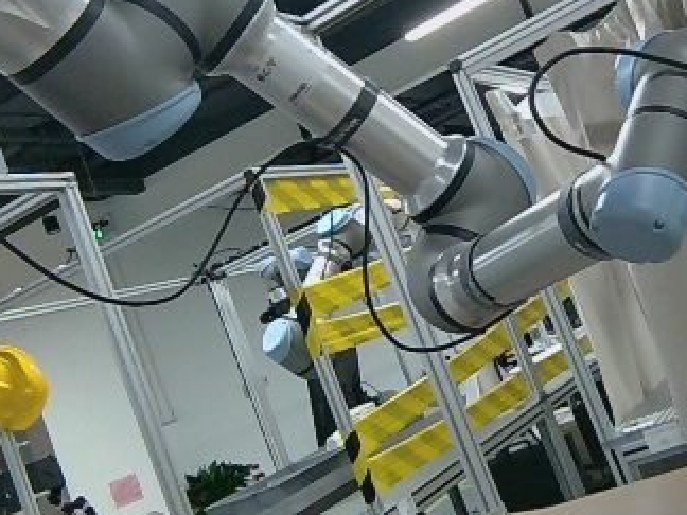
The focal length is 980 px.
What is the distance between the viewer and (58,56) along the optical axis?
35.38 inches

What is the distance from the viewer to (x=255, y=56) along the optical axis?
1.02m

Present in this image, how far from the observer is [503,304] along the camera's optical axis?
98.2cm

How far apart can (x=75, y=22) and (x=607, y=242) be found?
19.90 inches

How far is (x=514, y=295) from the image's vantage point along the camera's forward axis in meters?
0.96

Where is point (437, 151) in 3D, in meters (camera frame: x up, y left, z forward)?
(0.120, -0.107, 1.104)

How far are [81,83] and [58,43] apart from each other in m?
0.04

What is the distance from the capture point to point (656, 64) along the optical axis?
0.79 metres

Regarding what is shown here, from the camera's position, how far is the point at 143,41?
0.94 metres

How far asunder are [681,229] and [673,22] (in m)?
1.32

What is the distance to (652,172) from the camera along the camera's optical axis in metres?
0.74

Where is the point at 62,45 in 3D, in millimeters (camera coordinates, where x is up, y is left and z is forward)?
(188, 246, 897)

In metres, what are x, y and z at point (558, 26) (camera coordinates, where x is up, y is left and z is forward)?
(0.503, -0.465, 2.073)

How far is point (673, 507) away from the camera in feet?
4.21

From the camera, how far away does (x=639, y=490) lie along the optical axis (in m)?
1.45
